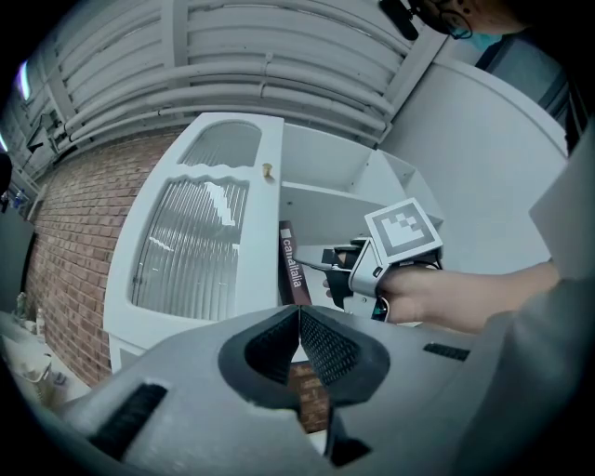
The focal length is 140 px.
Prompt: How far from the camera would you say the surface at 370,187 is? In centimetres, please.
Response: The depth is 53.5 cm.

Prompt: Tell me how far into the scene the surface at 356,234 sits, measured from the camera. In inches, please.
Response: I'd estimate 20.7 in.

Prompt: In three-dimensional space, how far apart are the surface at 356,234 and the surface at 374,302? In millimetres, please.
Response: Roughly 429 mm.

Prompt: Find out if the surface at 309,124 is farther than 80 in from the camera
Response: no

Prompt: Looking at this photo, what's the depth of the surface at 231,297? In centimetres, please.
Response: It's about 17.5 cm away.

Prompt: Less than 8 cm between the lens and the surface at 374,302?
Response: no

